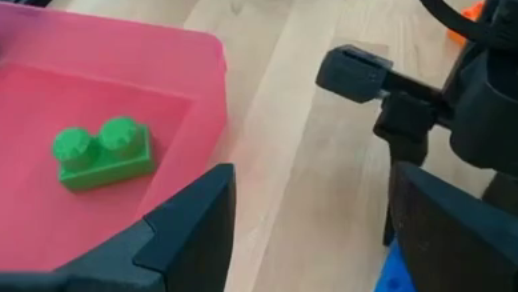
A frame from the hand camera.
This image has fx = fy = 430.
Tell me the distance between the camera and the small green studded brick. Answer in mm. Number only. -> 299
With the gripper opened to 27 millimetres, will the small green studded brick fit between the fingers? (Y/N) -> N
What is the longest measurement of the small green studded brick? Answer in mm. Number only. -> 60
